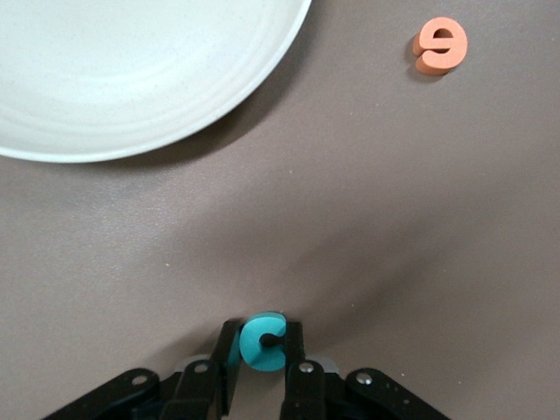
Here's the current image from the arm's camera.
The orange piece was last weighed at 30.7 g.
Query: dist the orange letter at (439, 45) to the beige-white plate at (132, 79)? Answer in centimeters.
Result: 14.7
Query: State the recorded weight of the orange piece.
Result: The orange piece weighs 30.7 g.
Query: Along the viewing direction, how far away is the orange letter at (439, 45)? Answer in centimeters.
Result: 16.5
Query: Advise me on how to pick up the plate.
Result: Grip it gently by the rim and keep it level as you lift.
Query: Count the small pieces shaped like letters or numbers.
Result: Two pieces.
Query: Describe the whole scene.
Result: A black gripper holds a curved teal piece at the bottom of the view, above a plain grey-brown surface. Part of a pale, whitish plate is visible at the top left, and an orange piece shaped like a letter or number lies at the top right.
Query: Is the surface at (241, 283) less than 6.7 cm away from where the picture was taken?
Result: No.
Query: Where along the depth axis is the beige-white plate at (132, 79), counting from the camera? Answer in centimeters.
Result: 15.3
